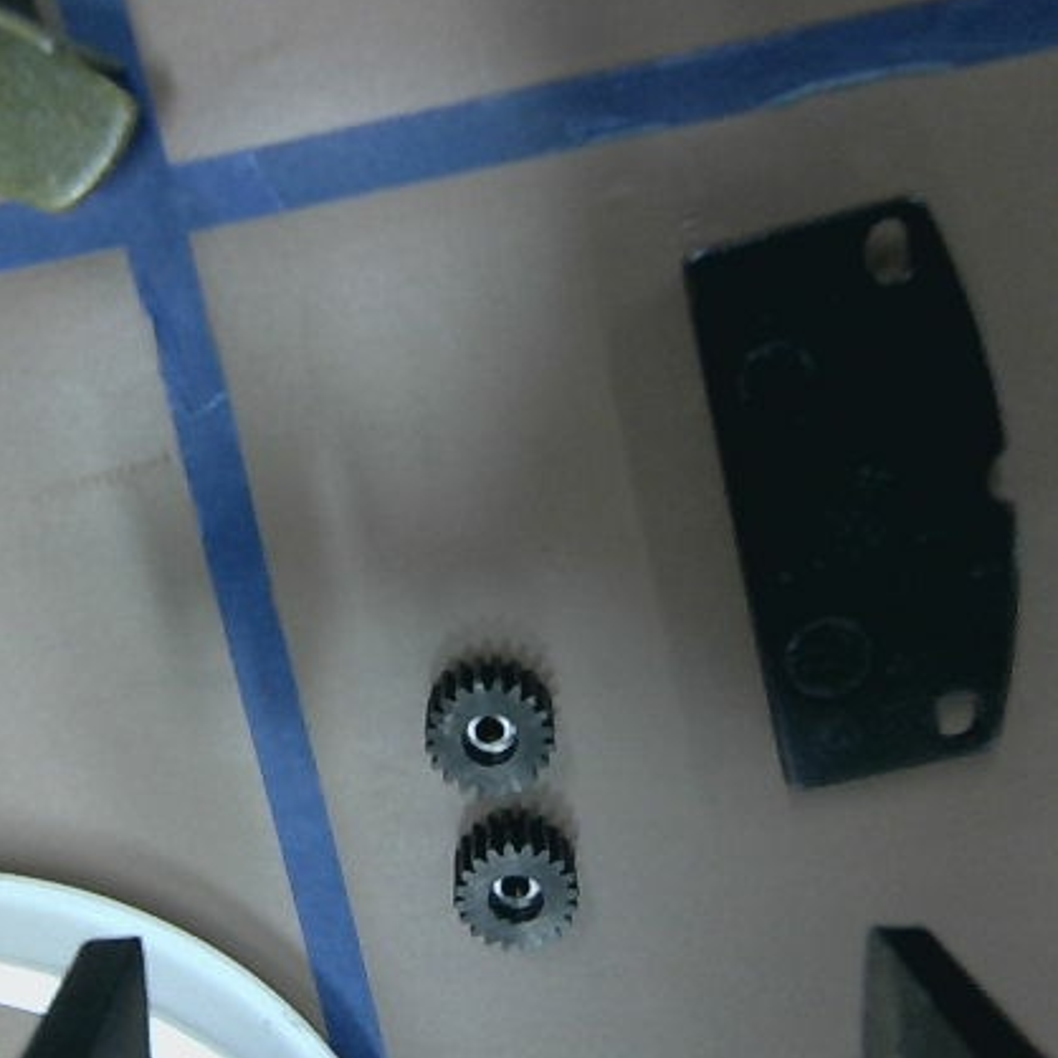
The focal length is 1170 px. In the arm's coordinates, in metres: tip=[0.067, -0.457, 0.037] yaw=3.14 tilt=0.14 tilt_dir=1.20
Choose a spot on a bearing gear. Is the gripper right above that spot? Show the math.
Bearing gear: pixel (515, 859)
Where the gripper would land: (492, 795)
Offset right in the picture ≈ 0.003 m
Offset up in the picture ≈ -0.010 m
Picture right, in the arm's axes = (cos(yaw), sin(yaw)) = (cos(3.14), sin(3.14)) = (-1.000, 0.002)
Picture up, in the arm's axes = (-sin(yaw), cos(yaw)) = (-0.002, -1.000)
Move = offset right * picture right + offset up * picture up = 0.003 * (-1.000, 0.002) + (-0.010) * (-0.002, -1.000) = (-0.003, 0.010) m
New position = tip + move = (0.067, -0.457) + (-0.003, 0.010) = (0.064, -0.447) m
Distance to move = sqrt((-0.003)^2 + 0.010^2) = 0.010 m
Lined up (within 0.02 m)? 0.010 < 0.02, so yes
